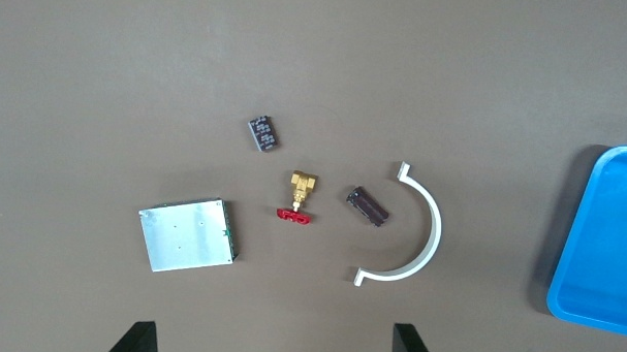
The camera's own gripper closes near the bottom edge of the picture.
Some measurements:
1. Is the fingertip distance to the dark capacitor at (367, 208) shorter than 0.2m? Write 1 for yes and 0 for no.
0
